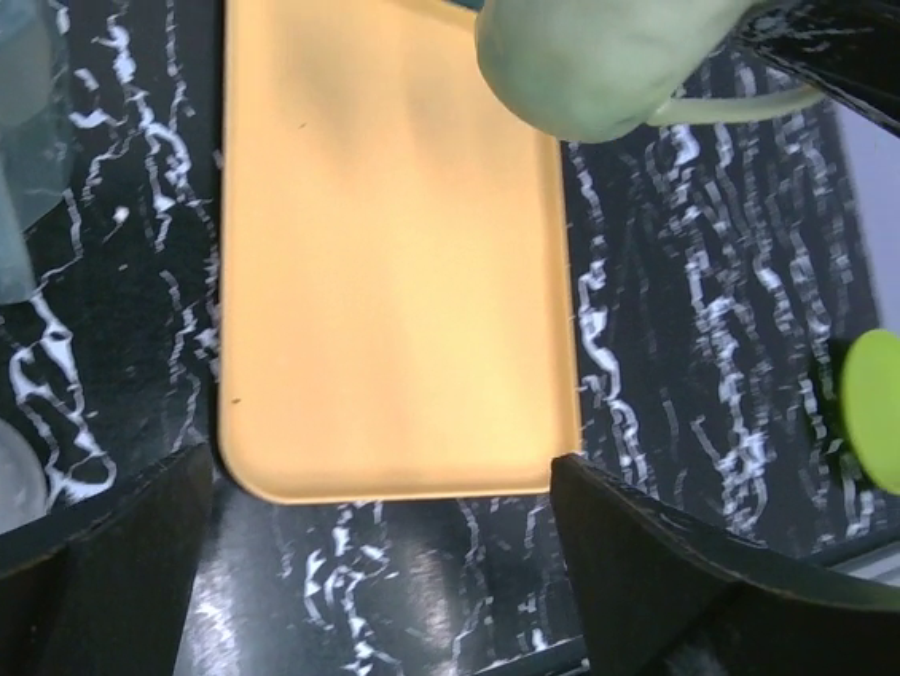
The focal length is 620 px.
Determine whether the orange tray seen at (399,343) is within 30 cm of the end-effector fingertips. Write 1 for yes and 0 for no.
1
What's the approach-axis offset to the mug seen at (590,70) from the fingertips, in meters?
0.133 m.
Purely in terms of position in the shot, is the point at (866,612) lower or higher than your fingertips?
Lower.
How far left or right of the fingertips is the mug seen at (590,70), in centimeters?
Right by 6.7 cm.
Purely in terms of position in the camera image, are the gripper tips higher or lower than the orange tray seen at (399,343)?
Lower.
